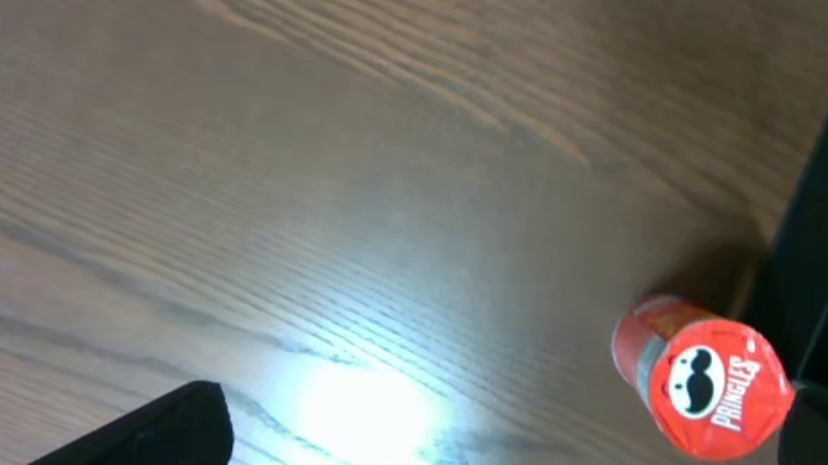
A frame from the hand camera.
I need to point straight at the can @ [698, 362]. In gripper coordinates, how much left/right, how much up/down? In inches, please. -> 4 to the right, 5 down
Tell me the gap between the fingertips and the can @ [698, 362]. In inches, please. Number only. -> 9
